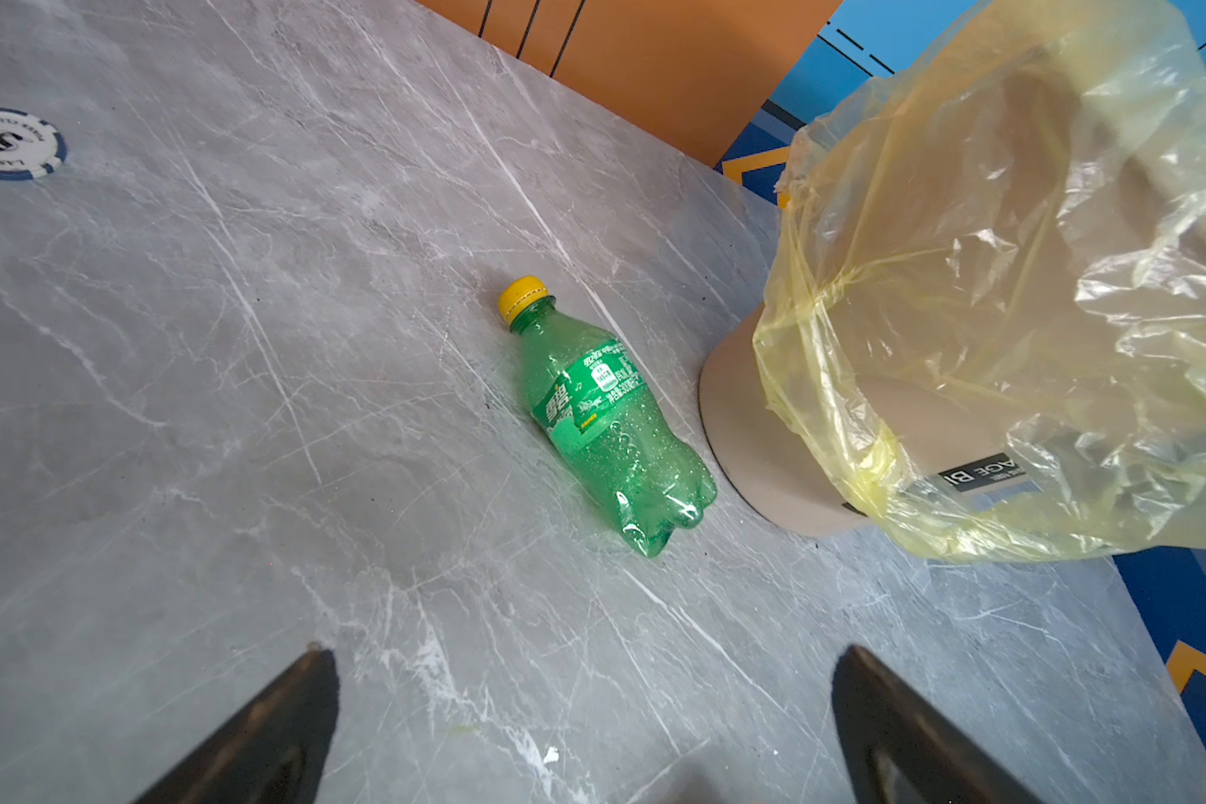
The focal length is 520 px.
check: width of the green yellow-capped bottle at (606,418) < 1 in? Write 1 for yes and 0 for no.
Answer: 0
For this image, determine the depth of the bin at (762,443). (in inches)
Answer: 12.9 in
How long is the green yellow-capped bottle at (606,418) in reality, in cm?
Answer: 15.6 cm
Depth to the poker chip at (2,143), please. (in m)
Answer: 0.240 m
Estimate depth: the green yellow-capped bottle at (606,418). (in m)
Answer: 0.266 m
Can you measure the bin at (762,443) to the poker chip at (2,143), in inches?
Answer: 16.4 in
